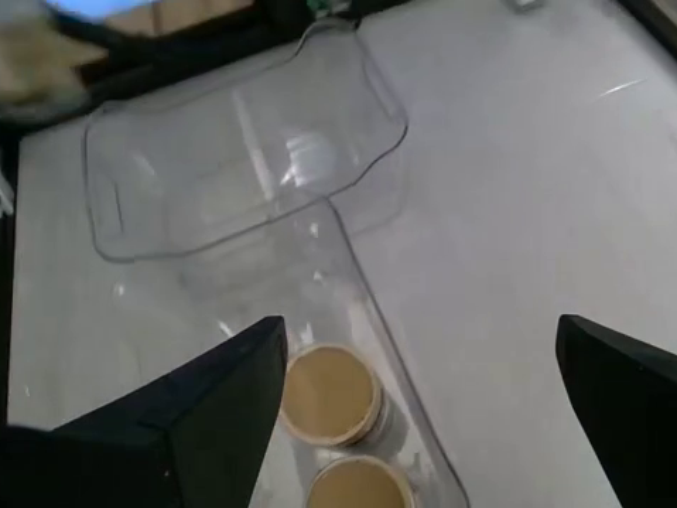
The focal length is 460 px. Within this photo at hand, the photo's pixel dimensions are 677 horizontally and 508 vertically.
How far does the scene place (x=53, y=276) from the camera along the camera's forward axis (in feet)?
1.62

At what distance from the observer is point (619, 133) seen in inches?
16.79

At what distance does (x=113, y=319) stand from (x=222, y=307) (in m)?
0.11

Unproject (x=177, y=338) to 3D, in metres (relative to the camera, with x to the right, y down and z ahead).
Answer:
(-0.145, 0.077, 0.429)

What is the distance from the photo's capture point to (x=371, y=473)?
237 millimetres

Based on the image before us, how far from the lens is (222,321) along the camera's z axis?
427 mm

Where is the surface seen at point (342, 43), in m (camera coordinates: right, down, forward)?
(0.006, -0.258, 0.564)

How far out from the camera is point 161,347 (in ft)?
1.41

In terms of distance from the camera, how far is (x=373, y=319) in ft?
1.30

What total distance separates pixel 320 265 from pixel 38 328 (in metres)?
0.28

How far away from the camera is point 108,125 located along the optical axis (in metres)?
0.58

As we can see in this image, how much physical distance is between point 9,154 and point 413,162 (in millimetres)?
493

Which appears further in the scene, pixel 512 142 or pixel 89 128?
pixel 89 128

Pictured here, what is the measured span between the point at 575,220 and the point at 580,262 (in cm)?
4.2

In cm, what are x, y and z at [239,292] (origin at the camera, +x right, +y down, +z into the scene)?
(-9.1, 3.6, 43.7)

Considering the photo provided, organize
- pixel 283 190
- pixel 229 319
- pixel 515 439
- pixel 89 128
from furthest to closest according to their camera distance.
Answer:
pixel 89 128 > pixel 283 190 > pixel 229 319 > pixel 515 439

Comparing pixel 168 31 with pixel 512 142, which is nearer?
pixel 512 142

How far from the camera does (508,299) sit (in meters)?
0.38

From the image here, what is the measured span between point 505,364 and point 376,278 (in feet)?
0.43

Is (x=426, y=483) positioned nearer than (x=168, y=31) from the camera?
Yes

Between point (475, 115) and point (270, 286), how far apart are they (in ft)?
0.90

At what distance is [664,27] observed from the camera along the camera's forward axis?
18.10 inches

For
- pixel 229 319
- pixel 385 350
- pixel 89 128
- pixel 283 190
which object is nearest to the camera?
pixel 385 350
